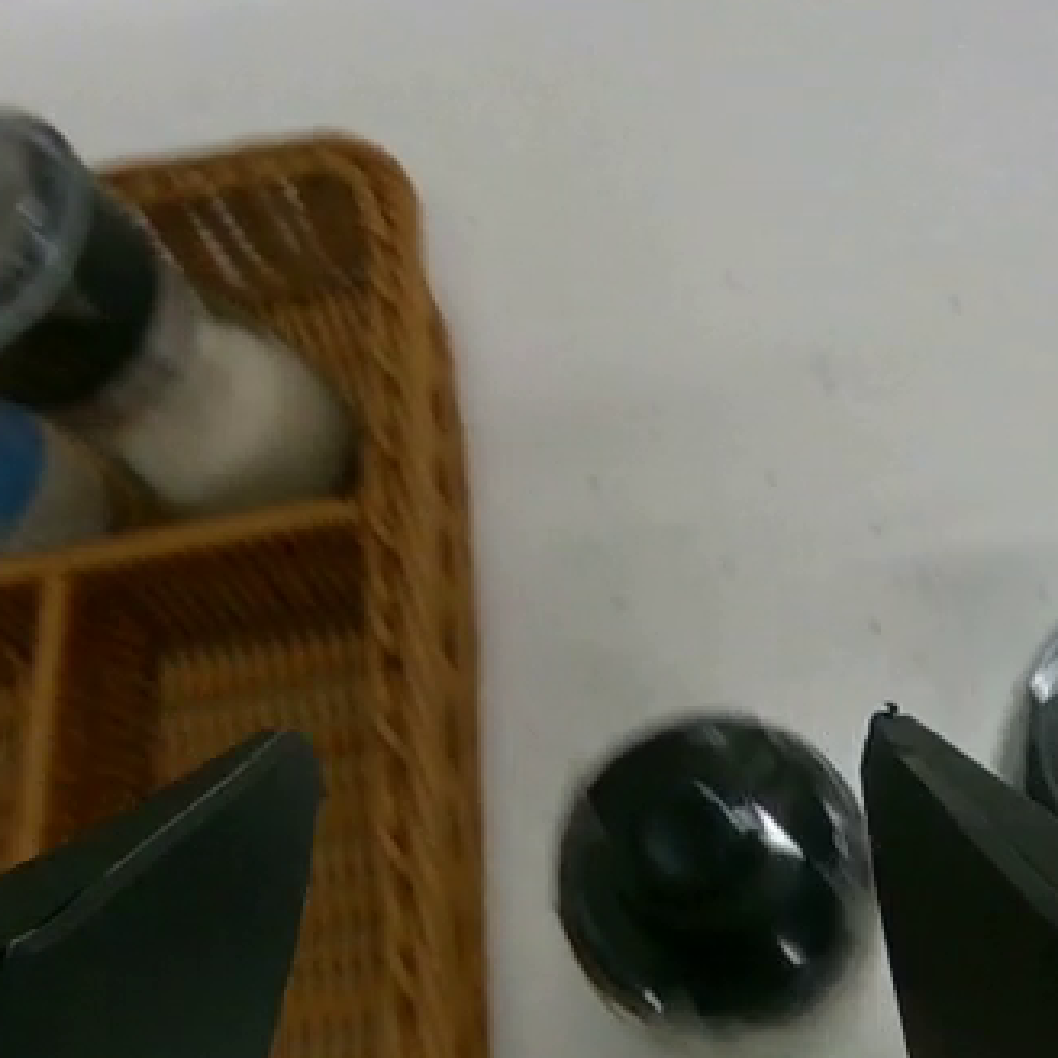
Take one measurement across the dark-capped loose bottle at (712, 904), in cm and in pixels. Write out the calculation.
Real size ≈ 5.4 cm
Endpoints: (712, 714), (712, 1027)
Apparent size = 1027 - 714 = 313 px
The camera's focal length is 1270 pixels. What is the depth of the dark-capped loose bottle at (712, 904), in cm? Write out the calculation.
Distance = focal length × real size / apparent size = 1270 × 5.4 / 313 = 21.9 cm
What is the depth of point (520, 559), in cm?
37.6
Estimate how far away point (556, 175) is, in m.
0.429
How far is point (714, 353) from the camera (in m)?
0.391
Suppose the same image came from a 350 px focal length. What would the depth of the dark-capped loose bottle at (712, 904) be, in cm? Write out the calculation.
Distance = focal length × real size / apparent size = 350 × 5.4 / 313 = 6.0 cm
